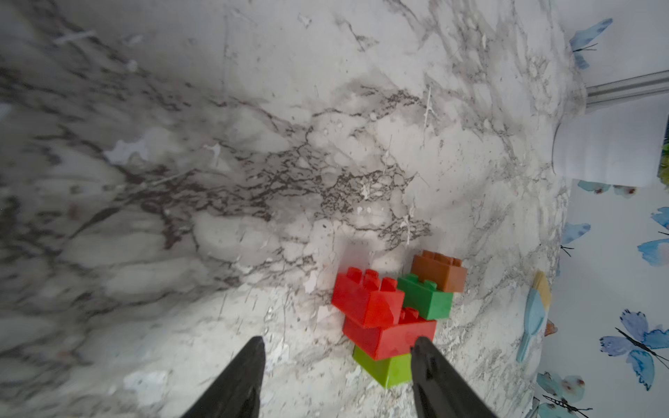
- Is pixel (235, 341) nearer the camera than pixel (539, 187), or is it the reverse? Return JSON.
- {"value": "pixel (235, 341)"}
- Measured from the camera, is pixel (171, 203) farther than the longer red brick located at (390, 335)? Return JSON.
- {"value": false}
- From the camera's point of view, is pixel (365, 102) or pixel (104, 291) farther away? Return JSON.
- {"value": "pixel (365, 102)"}
